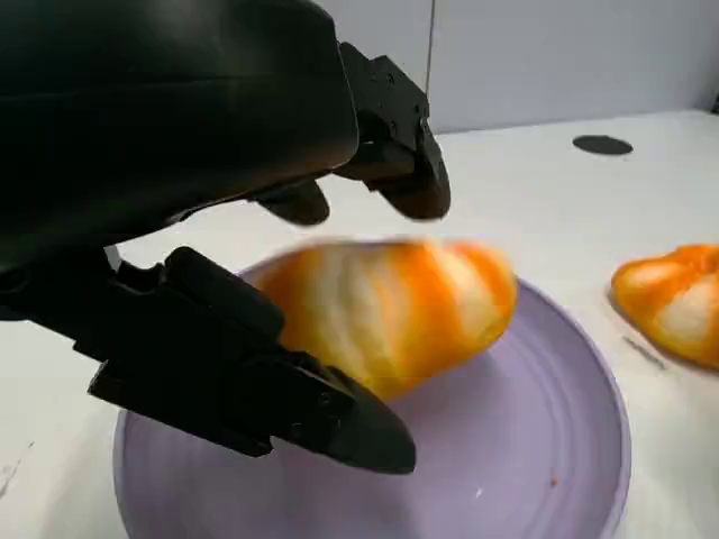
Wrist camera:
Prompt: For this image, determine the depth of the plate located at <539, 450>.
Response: 16.6 cm.

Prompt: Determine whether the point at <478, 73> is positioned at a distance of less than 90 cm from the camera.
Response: Yes.

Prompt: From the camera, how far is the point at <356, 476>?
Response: 16.5 cm.

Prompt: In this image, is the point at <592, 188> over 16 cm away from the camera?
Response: Yes.

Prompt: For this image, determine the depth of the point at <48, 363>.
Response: 22.2 cm.

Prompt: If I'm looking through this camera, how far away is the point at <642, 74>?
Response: 43.0 cm.

